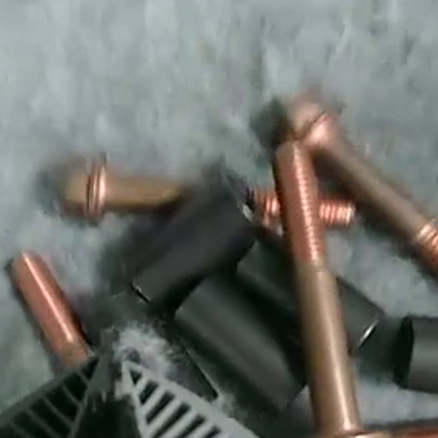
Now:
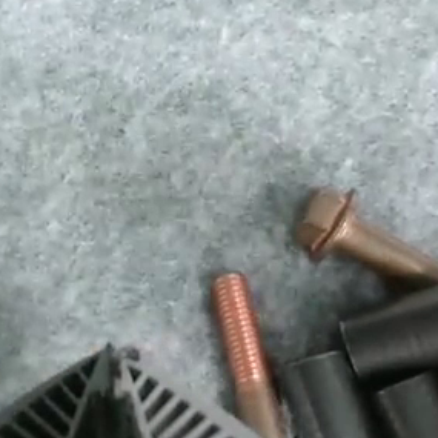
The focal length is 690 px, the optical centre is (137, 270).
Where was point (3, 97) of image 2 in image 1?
out of view
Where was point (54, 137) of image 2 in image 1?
out of view
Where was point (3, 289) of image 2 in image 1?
out of view
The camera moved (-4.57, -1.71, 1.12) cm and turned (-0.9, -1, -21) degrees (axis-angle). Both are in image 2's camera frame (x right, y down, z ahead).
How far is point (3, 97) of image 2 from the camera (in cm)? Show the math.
In image 1: out of view, so can't triangulate
Depth ~ 18.9 cm
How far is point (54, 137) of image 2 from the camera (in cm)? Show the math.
In image 1: out of view, so can't triangulate
Depth ~ 18.6 cm
